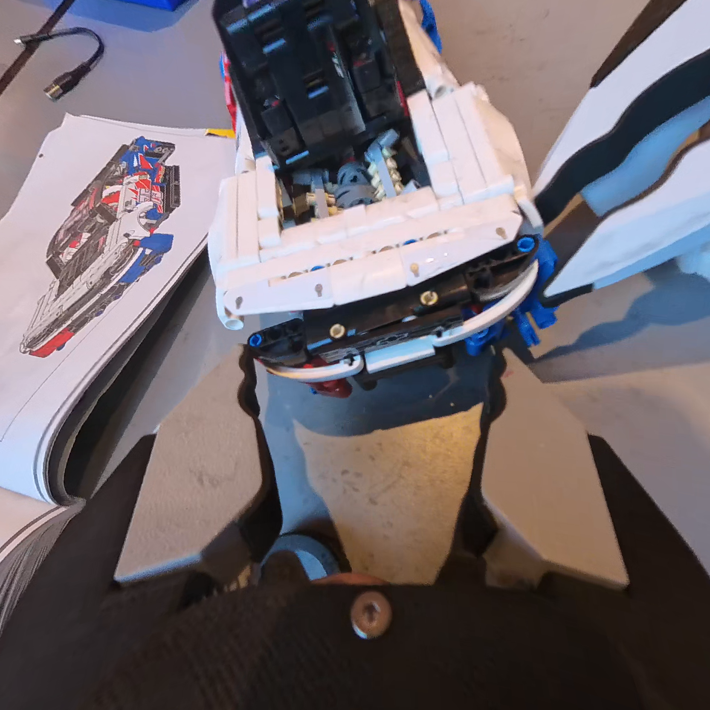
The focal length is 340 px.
- the spot at [216, 265] distance from viewpoint: 13 cm
- closer one (the spot at [75, 243], the spot at [113, 340]): the spot at [113, 340]
- the spot at [370, 8] depth (from camera): 11 cm
- the spot at [589, 554] camera distance: 6 cm
- est. distance the spot at [132, 135] to the spot at [281, 428]: 28 cm
- estimated depth of the spot at [132, 135]: 29 cm
